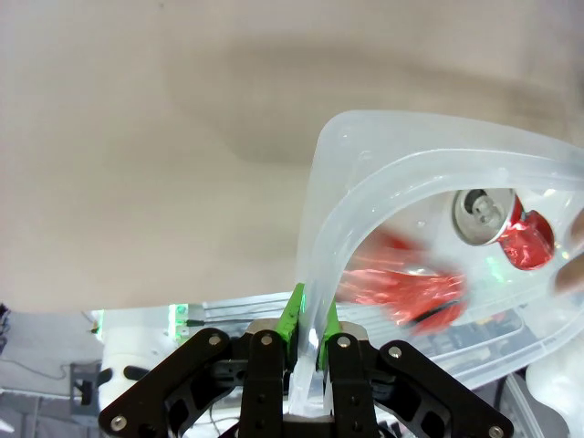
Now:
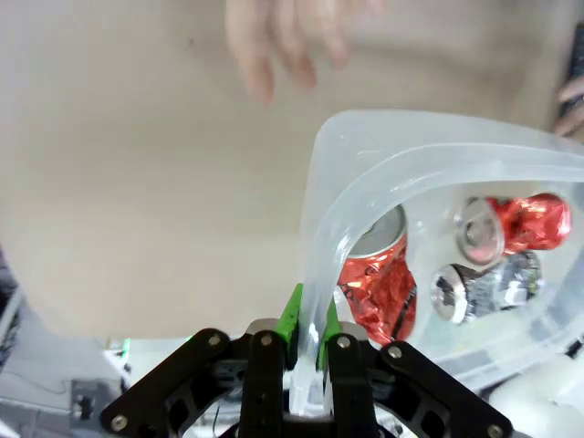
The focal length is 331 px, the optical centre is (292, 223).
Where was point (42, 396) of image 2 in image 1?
[42, 383]
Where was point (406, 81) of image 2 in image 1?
out of view
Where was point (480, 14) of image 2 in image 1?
out of view
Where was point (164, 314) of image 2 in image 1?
[128, 275]
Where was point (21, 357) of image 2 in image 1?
[17, 344]
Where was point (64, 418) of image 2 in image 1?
[65, 404]
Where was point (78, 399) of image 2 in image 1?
[78, 383]
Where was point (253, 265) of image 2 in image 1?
[237, 200]
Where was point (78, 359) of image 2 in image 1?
[74, 342]
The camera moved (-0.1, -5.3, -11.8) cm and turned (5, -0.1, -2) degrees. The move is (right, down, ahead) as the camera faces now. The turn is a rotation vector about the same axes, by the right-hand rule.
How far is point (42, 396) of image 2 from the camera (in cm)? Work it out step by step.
In image 1: (42, 383)
Lens distortion: too large to triangulate
Estimated depth ~ 210.6 cm
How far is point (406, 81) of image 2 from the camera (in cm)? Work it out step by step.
In image 1: out of view, so can't triangulate
Estimated depth ~ 32.9 cm
